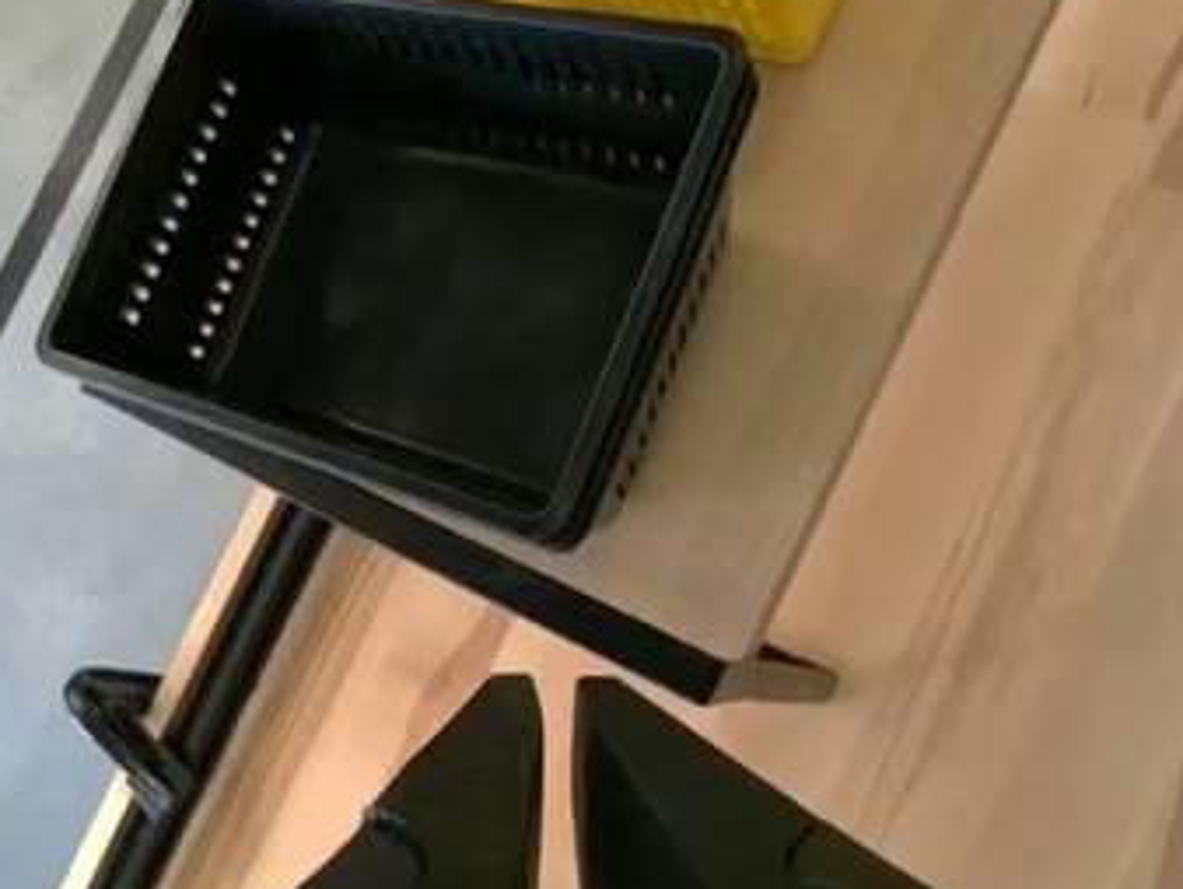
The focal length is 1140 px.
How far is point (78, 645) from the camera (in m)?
1.652
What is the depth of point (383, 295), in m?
0.339
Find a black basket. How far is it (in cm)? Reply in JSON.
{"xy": [411, 229], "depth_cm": 34.0}
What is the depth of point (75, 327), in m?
0.316
